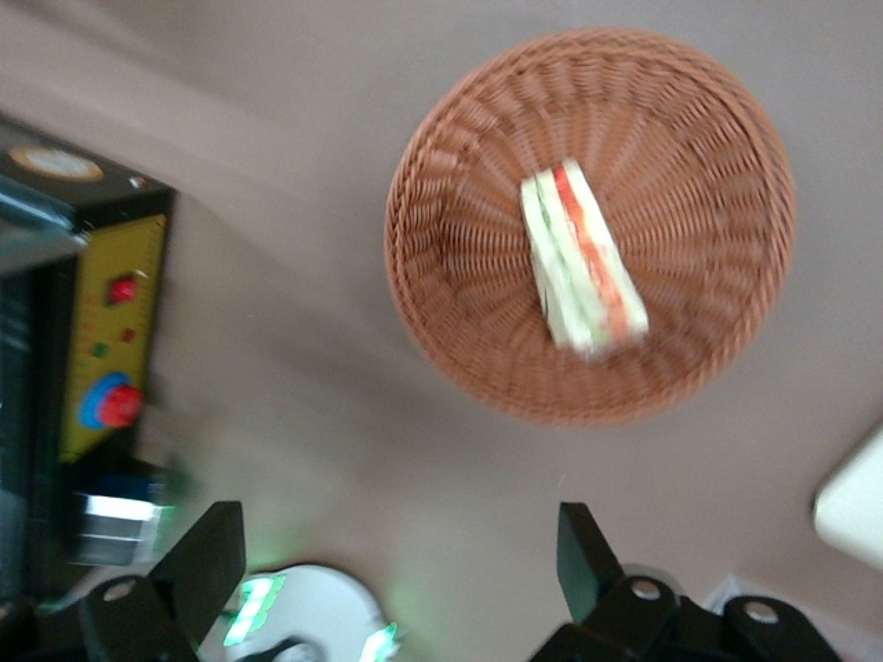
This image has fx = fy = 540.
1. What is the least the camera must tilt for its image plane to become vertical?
66°
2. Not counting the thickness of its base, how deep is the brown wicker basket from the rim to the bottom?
47 millimetres
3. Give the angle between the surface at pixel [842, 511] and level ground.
5°
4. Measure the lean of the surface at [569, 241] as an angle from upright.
41°
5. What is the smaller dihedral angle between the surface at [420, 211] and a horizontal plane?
64°
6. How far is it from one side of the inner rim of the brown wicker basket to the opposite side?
275 millimetres
